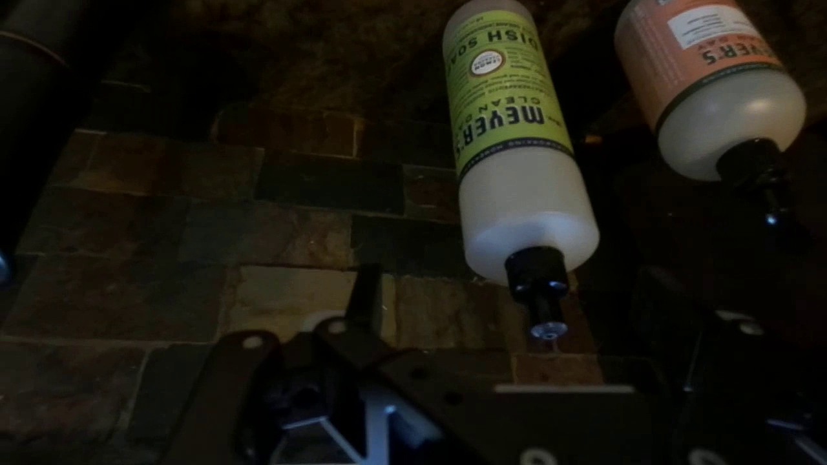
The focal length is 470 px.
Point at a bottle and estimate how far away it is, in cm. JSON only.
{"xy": [530, 227], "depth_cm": 20.6}
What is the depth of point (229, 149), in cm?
33.0
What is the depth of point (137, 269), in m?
0.268
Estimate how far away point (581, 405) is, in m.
0.092
